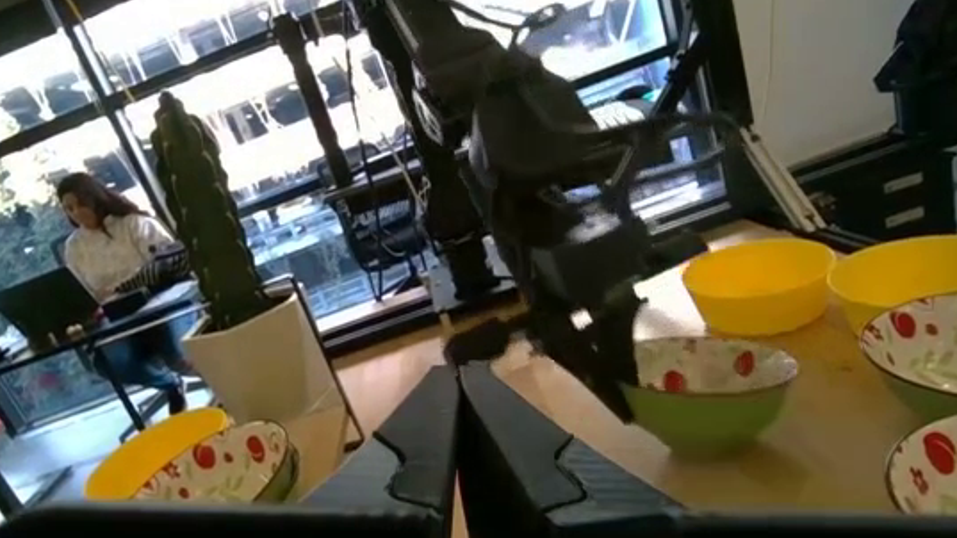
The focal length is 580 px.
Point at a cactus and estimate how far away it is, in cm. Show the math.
Pixel: (189, 168)
Endpoints: (173, 218), (232, 198)
Apparent span = √((232 − 173)² + (218 − 198)²) = 62 px
Physical span ≈ 6.7 cm
Depth = focal length × physical span / apparent span = 580 × 6.7 / 62 = 62.7 cm
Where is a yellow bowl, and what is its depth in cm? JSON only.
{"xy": [783, 301], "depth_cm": 46.7}
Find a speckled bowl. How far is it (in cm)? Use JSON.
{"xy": [925, 471], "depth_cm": 27.1}
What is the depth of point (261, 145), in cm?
328.0
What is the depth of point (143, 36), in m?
3.116
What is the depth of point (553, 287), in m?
0.369
